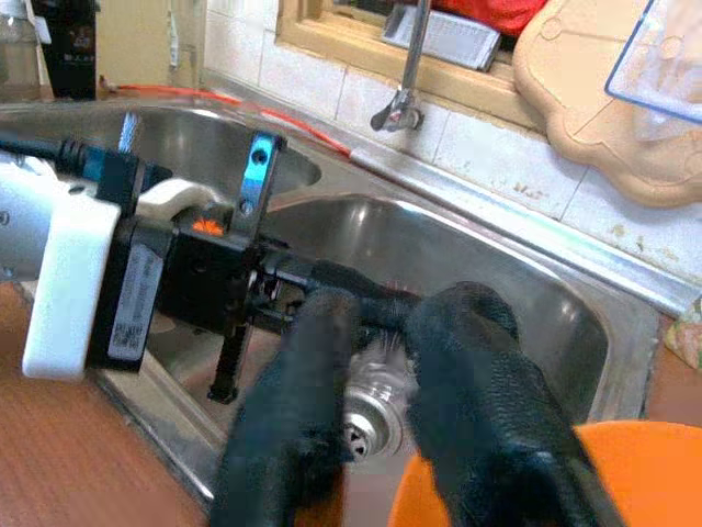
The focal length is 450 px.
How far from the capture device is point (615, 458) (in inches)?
7.85

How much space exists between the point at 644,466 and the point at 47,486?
26.6cm

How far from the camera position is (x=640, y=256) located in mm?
494

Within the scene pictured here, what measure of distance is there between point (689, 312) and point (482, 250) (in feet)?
0.65

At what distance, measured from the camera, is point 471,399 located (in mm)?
67

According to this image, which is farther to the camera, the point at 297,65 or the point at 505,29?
the point at 297,65

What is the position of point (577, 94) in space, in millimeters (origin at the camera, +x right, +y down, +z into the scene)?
(247, -179, 479)

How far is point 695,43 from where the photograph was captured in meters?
0.39

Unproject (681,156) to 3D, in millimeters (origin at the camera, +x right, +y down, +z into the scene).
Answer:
(325, -102, 432)

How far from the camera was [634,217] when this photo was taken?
1.598 feet

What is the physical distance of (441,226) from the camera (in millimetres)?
533

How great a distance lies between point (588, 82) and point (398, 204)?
0.24m

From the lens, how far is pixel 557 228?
1.729 ft

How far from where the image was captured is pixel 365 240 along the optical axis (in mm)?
568

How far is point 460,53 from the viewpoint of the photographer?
0.59 m

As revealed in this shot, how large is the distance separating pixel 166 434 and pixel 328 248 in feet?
1.18

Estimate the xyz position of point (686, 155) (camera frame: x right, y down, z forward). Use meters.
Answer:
(0.328, -0.102, 0.430)

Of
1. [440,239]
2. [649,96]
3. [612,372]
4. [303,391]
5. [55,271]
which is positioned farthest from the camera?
[440,239]

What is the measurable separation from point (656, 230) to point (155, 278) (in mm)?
526

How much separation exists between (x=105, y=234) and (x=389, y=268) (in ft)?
1.57

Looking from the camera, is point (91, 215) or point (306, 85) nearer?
point (91, 215)

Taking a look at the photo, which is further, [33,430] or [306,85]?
[306,85]

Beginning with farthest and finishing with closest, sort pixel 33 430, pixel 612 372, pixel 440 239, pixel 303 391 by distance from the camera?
pixel 440 239
pixel 612 372
pixel 33 430
pixel 303 391
